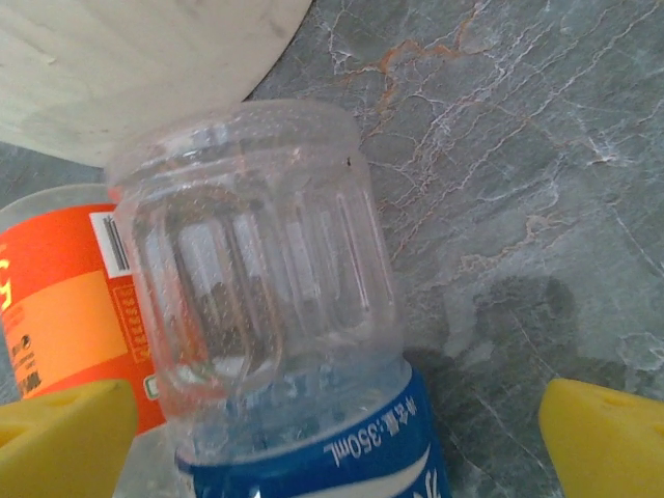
Taking the blue label as the fixed target, in which direction, right or left, must the bottle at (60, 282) travel within the frame? Right
vertically in the picture, does the bottle go down or up to reach the blue label? Down
